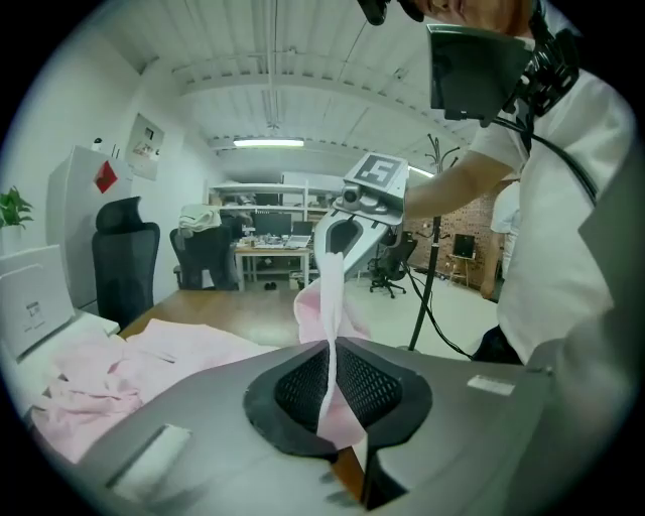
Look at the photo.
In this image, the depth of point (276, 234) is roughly 2.47 m.
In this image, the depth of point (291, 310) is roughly 0.55 m.
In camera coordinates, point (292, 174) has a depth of 3.59 m.
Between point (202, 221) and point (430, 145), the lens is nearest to point (202, 221).
